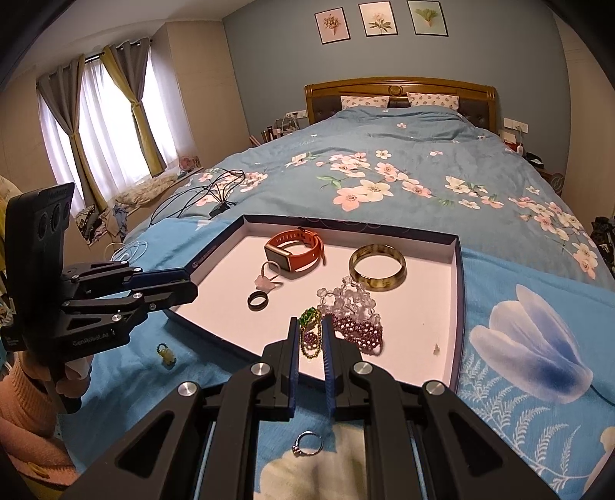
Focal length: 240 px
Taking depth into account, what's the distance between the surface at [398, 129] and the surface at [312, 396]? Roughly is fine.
59 in

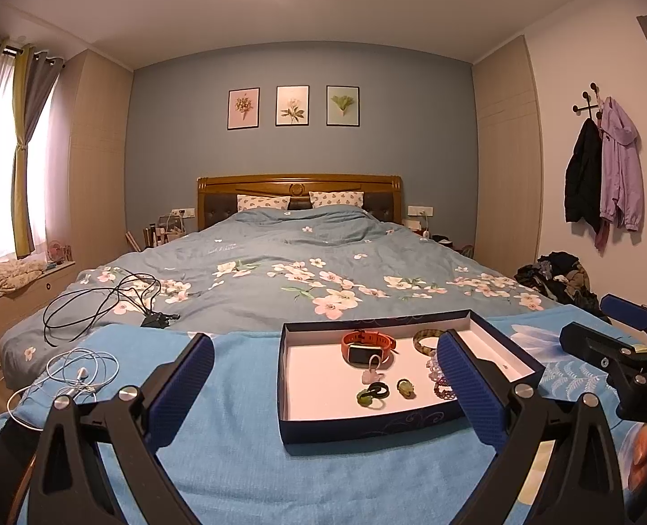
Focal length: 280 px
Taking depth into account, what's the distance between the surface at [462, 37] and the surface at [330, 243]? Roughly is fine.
89 in

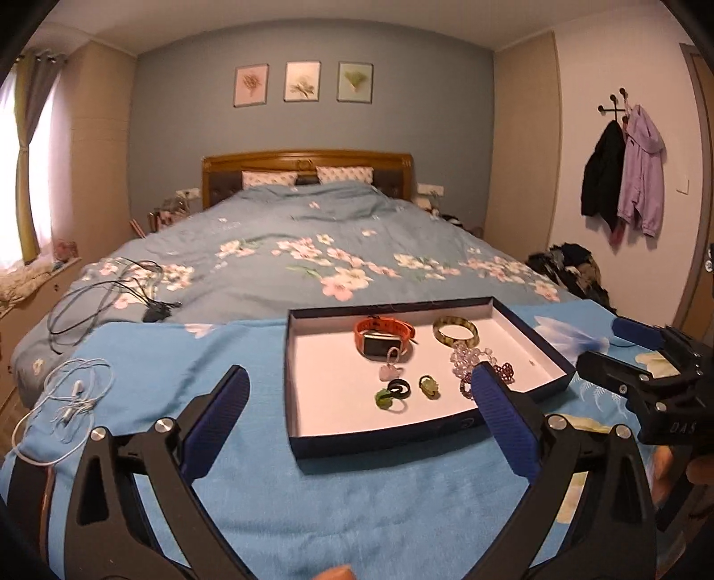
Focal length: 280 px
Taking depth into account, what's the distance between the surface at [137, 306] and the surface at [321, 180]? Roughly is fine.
69 in

